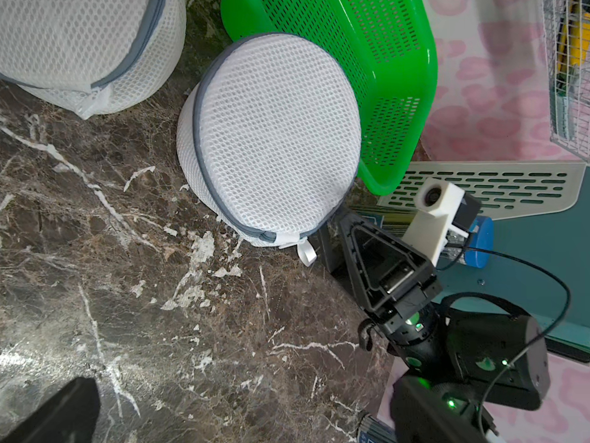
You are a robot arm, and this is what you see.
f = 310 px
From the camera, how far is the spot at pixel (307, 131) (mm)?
About 286 mm.
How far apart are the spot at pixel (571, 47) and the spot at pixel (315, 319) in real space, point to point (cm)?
About 45.3 cm.
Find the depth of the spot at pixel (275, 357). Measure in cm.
About 49.9 cm.
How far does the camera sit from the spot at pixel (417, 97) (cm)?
About 55.4 cm.
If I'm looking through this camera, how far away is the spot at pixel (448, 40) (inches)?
About 22.1 in.
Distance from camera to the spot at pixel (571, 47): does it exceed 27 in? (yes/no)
No.
